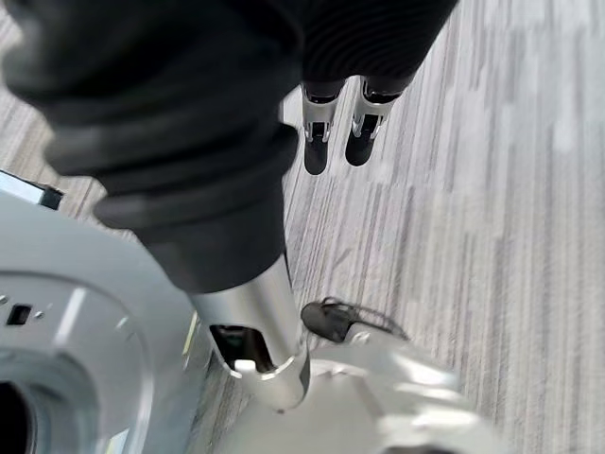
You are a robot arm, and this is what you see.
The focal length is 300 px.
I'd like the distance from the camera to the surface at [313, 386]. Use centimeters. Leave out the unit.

26.5

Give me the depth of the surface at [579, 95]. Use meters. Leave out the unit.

0.673

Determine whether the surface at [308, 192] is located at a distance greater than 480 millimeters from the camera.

Yes

